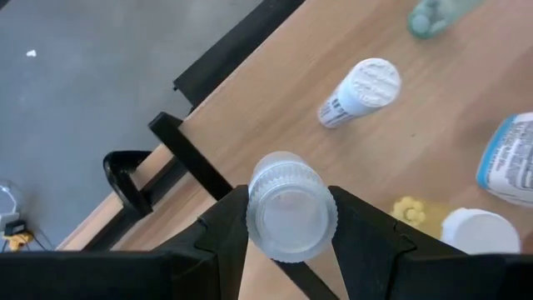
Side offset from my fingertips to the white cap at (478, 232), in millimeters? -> Right: 71mm.
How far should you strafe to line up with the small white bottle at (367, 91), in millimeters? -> Right: 25mm.
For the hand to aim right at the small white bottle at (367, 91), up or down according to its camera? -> Up.
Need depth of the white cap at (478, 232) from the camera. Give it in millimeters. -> About 103mm.
